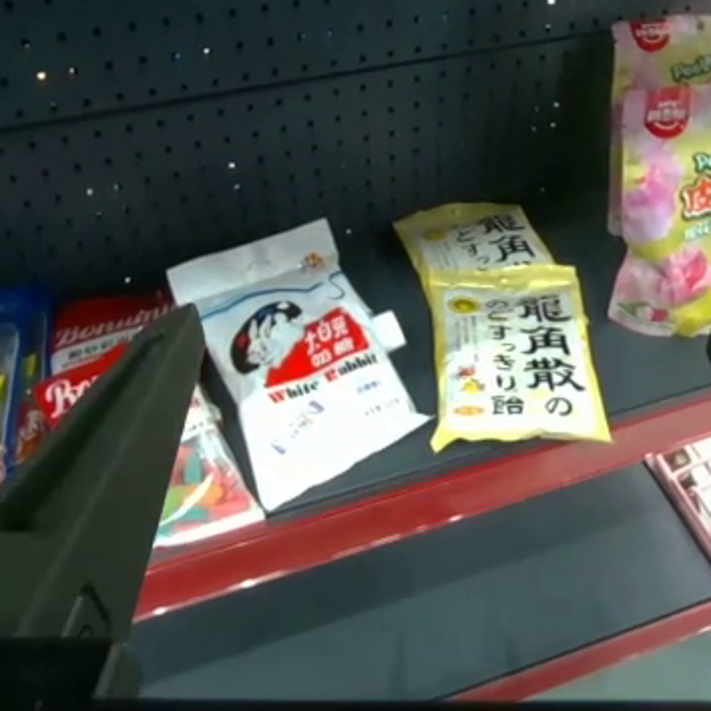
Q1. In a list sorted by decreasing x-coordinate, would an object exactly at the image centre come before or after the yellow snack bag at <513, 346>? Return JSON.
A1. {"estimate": "after"}

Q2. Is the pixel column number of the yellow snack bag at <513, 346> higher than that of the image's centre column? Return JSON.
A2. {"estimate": "yes"}

